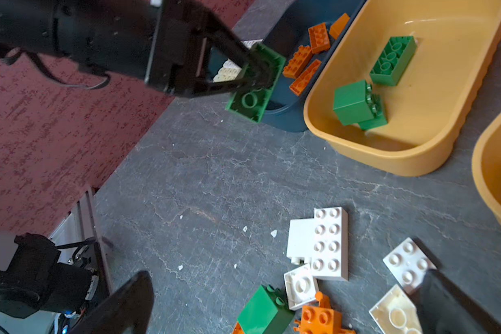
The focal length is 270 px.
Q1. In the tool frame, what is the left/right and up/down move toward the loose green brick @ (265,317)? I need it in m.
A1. Go 0.016 meters left and 0.172 meters down.

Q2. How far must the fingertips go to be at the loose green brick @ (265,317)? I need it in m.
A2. 0.198 meters in a straight line.

